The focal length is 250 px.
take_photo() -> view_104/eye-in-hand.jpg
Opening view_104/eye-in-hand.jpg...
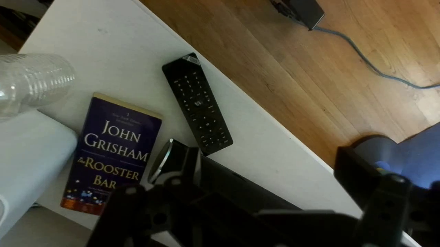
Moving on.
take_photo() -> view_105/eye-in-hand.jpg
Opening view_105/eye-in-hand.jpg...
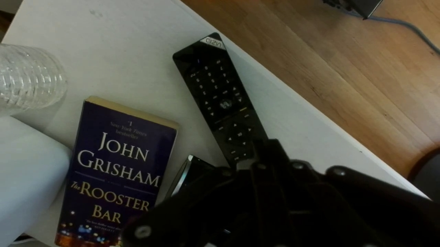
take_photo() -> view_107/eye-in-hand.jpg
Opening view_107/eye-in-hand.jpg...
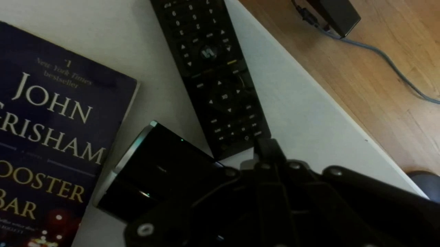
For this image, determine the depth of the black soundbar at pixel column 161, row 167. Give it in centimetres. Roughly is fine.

17 centimeters.

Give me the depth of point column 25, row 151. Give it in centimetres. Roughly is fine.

19 centimeters.

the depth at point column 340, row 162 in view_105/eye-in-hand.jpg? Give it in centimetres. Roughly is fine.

32 centimeters.

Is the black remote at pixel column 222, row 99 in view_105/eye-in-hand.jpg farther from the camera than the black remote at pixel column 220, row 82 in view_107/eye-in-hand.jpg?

Yes.

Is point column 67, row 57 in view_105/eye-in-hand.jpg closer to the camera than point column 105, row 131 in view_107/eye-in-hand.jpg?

No.

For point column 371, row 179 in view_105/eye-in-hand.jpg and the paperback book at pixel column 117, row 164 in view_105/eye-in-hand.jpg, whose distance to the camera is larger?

The paperback book at pixel column 117, row 164 in view_105/eye-in-hand.jpg.

